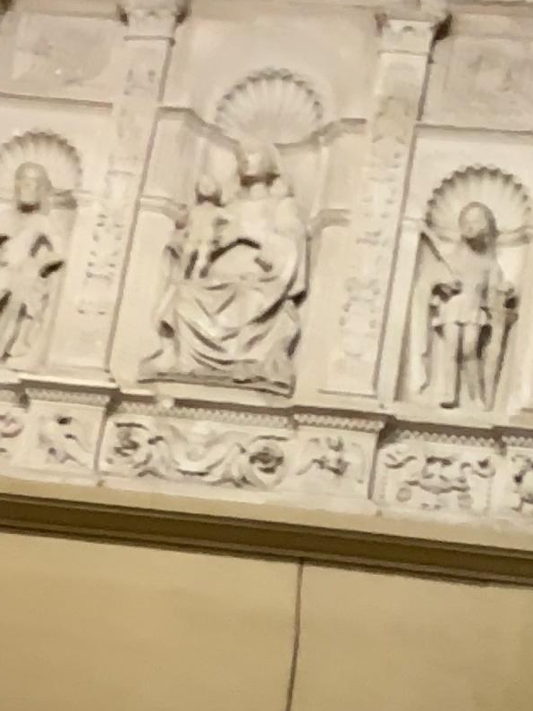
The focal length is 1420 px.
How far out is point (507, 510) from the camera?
3685mm

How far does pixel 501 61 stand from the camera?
4285 millimetres

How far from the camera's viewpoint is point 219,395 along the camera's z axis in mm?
3981

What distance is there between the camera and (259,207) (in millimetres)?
4265

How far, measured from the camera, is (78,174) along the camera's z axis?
174 inches

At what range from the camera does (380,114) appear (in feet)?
14.1

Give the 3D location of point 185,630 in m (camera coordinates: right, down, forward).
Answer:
(-0.21, 0.72, 3.71)

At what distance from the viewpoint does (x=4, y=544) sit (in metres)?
3.90

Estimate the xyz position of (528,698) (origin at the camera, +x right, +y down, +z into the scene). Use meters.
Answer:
(0.65, 0.85, 3.45)

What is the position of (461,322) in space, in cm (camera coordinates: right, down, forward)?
(55, -9, 400)

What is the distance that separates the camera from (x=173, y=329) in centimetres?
411

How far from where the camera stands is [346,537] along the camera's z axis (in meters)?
3.68
